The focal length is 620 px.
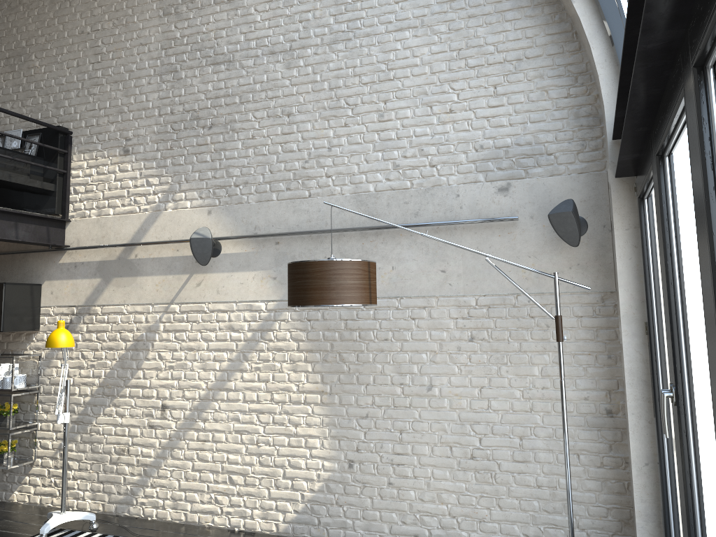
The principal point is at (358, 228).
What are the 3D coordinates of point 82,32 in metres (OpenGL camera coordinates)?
(-2.60, 1.85, -5.85)

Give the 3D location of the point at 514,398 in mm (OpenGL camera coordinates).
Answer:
(1036, -1131, -4102)

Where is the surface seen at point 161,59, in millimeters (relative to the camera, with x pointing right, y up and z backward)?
(-1746, 1494, -5487)

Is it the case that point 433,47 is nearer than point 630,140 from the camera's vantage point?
No

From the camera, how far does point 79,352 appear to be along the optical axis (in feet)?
17.8

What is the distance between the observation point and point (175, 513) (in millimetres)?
4897

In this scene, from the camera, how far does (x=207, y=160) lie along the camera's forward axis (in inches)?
204

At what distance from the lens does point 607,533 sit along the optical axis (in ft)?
12.5

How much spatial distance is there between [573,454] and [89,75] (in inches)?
203

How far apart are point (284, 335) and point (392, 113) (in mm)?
1871

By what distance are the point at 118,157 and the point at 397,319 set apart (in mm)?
2946

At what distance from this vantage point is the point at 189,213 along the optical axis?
518cm

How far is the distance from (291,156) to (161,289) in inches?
62.6

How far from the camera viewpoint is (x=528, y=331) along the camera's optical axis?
412 cm

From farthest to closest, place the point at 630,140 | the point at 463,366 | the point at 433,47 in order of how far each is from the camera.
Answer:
the point at 433,47, the point at 463,366, the point at 630,140

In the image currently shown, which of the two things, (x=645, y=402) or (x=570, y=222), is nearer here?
(x=645, y=402)

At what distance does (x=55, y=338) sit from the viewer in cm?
456

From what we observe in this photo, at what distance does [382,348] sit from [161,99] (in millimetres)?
2922

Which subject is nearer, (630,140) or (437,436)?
(630,140)

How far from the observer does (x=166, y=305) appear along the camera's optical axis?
5159 millimetres

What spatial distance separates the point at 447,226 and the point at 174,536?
305 centimetres

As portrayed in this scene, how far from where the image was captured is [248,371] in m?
4.82

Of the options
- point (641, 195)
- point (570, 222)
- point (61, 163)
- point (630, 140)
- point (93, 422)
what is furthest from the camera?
point (61, 163)
